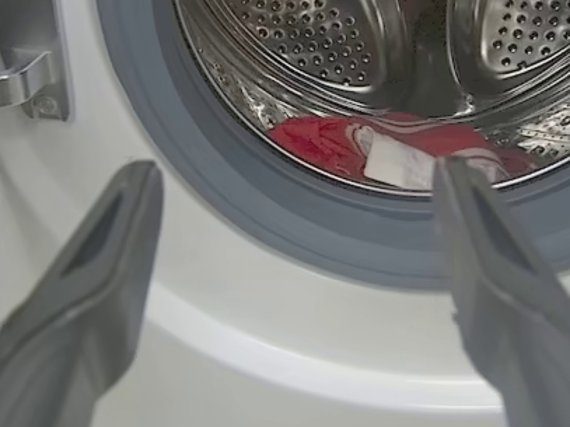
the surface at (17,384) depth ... 3.0 in
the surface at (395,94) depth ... 29.7 in
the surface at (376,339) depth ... 17.6 in
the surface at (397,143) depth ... 20.3 in
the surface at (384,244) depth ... 16.1 in
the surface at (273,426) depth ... 18.9 in
